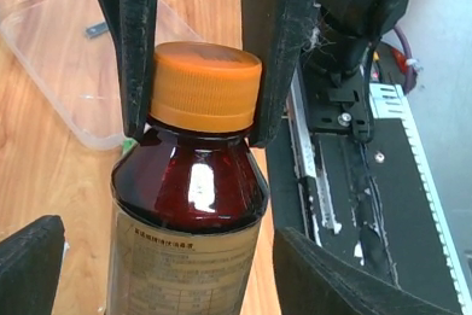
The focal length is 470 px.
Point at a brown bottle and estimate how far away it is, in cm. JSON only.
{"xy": [188, 187], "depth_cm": 11.6}
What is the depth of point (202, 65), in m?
0.11
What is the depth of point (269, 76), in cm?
11.8
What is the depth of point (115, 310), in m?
0.14
